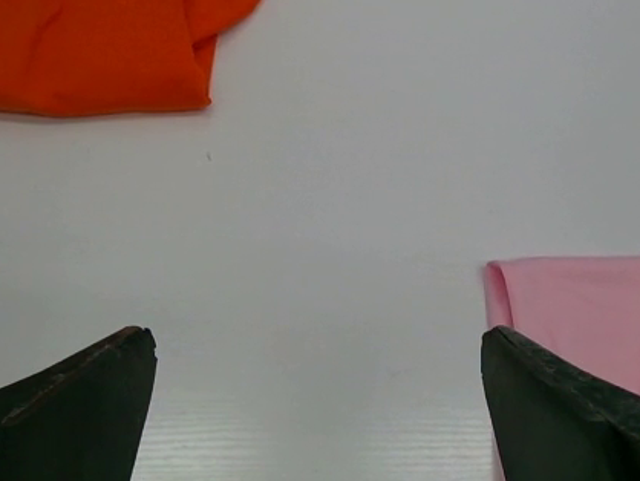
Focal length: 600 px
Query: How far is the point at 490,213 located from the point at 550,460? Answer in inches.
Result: 14.3 in.
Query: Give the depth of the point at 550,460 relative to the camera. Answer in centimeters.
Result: 10.0 cm.
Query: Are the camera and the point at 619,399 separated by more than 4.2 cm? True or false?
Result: True.
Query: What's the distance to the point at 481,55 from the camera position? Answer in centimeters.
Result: 51.3 cm.
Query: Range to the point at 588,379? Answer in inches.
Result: 4.0 in.
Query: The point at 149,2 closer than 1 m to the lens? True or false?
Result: True.
